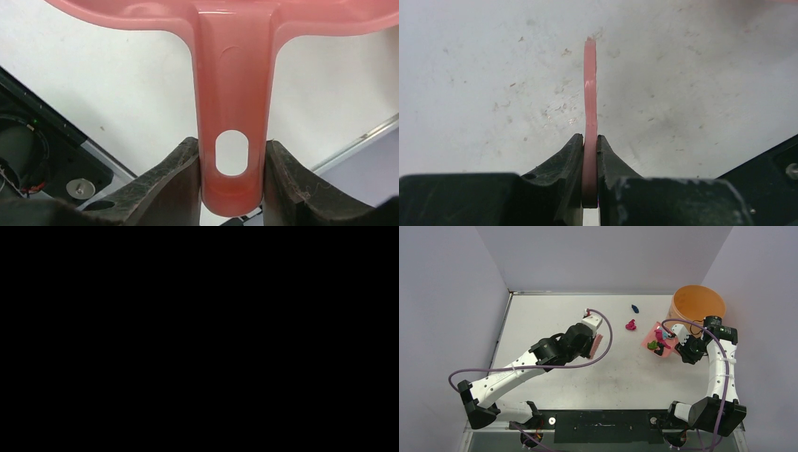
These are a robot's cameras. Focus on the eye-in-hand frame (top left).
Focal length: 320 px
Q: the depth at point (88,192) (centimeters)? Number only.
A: 37.9
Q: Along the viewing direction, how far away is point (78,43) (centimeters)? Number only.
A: 30.2
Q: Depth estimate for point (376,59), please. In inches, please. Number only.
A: 12.1
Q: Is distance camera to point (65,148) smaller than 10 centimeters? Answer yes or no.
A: no
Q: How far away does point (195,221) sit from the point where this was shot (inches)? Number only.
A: 5.3
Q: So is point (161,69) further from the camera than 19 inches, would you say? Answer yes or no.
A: no
